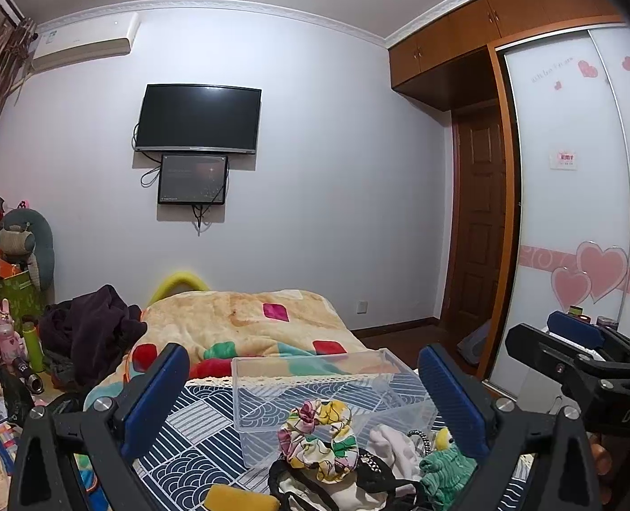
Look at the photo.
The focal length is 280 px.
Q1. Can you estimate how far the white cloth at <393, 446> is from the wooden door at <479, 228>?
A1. Approximately 2149 mm.

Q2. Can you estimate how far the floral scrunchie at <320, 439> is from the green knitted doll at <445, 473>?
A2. Approximately 134 mm.

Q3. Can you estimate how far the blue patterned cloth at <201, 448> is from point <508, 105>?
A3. Approximately 1710 mm.

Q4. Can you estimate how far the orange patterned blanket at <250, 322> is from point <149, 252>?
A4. Approximately 993 mm.

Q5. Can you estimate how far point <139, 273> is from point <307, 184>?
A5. Approximately 1179 mm.

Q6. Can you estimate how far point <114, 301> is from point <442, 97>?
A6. Approximately 2545 mm.

